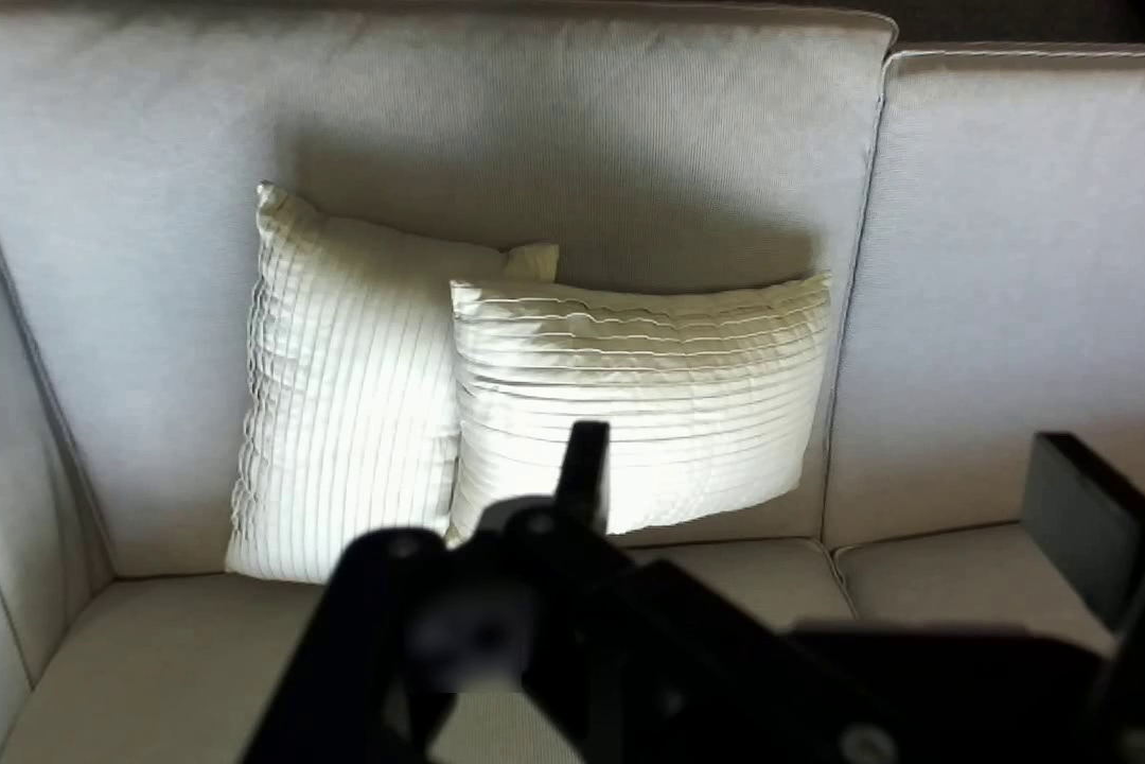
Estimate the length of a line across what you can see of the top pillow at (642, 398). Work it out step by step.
Real size ≈ 23.2 cm
Opposite edges: (641, 294), (645, 528)
Size in the image = √((645 − 641)² + (528 − 294)²) = 234 px
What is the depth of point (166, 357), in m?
0.780
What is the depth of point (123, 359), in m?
0.773
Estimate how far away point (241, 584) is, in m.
0.912
